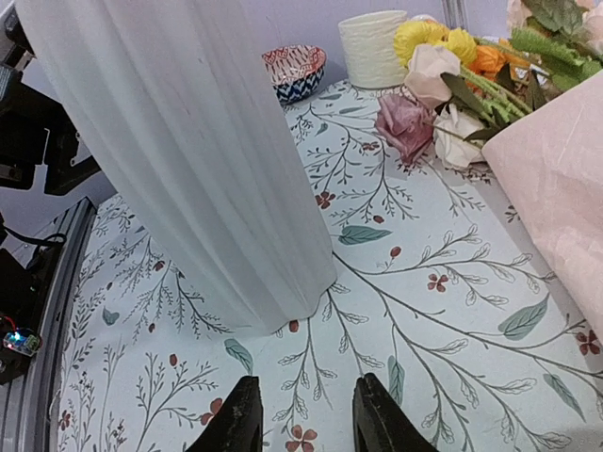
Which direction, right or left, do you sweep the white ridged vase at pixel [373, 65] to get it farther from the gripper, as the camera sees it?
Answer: Right
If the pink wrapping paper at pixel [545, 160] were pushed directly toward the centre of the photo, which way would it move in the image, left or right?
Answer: Left
